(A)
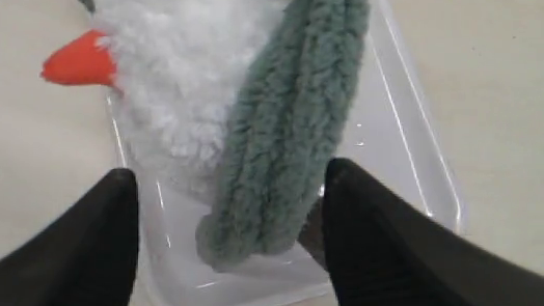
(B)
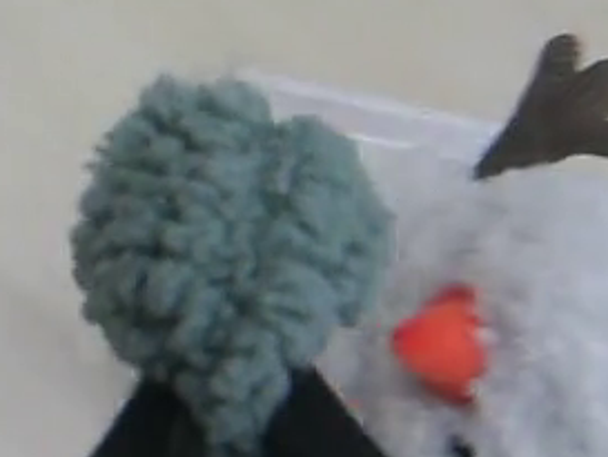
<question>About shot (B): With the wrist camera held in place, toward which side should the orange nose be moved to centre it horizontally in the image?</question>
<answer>Left</answer>
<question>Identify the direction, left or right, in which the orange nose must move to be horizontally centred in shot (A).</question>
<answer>Right</answer>
